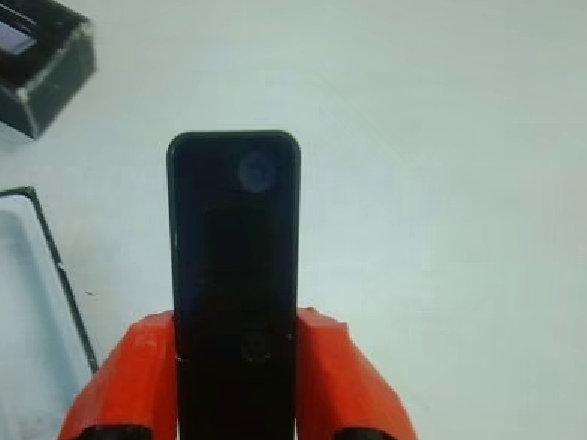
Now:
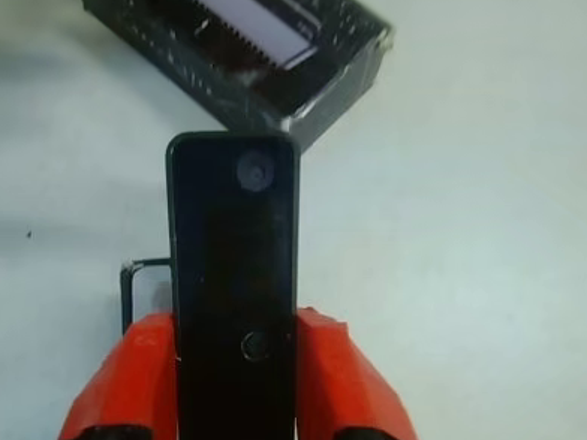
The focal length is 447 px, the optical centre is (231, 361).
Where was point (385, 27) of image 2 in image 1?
[85, 21]
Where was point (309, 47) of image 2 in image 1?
[30, 39]
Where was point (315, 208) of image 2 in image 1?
[71, 161]
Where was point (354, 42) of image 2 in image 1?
[63, 32]
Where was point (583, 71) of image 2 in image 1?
[247, 46]
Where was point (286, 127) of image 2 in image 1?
[23, 96]
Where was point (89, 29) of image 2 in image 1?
out of view
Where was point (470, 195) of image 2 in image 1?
hidden
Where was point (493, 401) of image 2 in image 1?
hidden
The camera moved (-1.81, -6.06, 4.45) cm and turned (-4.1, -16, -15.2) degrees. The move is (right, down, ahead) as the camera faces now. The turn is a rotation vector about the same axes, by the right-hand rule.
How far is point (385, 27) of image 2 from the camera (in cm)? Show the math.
Same point in image 1: (85, 21)
Lens distortion: small
With the camera's turn undone = (85, 21) rotated by (4.1, 16, 15.2) degrees = (309, -35)
Shift in x = 309 - 385 = -76 px
Pixels from centre = 309 - 231 = 78 px
Depth = (focal length * move right - pixels from centre * move ahead) / shift = (447 * (-1.81) - 78 * 4.45) / (-76) = (-809.07 - 347.1) / (-76) = -1156.17 / (-76) = 15.2 cm
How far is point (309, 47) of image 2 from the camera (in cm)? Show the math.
Same point in image 1: (30, 39)
Lens distortion: small
With the camera's turn undone = (30, 39) rotated by (4.1, 16, 15.2) degrees = (251, -18)
Shift in y = -18 - 47 = -65 px
Pixels from centre = -18 - 361 = -379 px
Depth = (focal length * move down - pixels from centre * move ahead) / shift = (447 * (-6.06) - (-379) * 4.45) / (-65) = (-2708.82 - (-1686.55)) / (-65) = -1022.27 / (-65) = 15.7 cm
